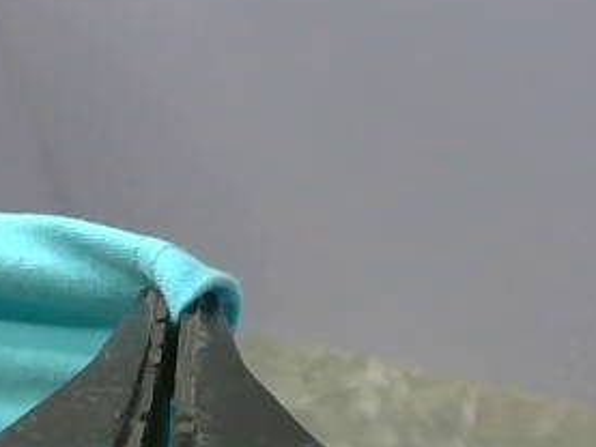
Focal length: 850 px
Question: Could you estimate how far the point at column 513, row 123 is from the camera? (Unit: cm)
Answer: 75.4 cm

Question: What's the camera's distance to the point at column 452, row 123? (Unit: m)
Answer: 0.784 m

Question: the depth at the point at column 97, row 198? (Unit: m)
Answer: 1.108 m

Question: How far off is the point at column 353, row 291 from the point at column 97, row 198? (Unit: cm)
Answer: 37.4 cm

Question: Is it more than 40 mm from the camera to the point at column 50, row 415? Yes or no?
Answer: yes

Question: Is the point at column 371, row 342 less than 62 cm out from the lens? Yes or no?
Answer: no

